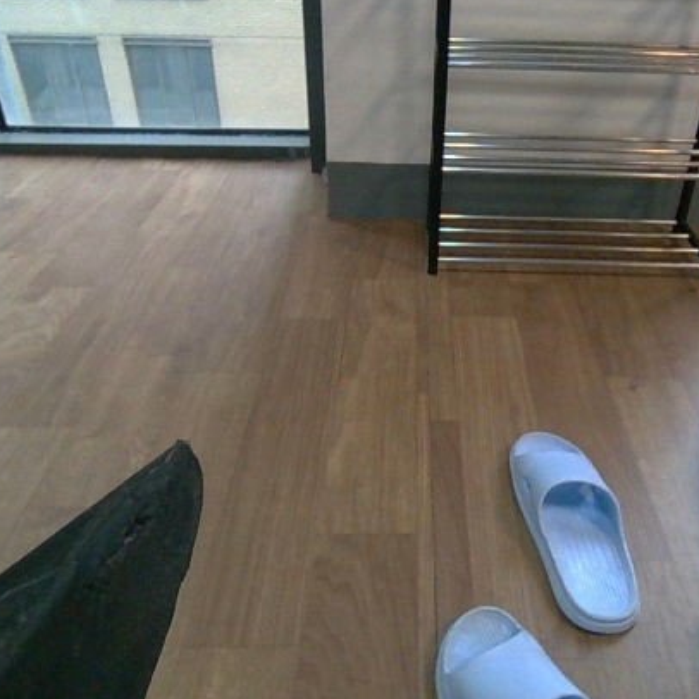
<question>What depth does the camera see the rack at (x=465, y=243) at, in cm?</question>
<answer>130.1 centimetres.</answer>
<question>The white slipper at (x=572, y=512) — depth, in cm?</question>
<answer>73.0 centimetres.</answer>
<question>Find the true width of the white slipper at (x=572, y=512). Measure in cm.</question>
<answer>9.6 centimetres.</answer>
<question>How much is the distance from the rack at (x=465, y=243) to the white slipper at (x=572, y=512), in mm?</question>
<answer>673 millimetres.</answer>
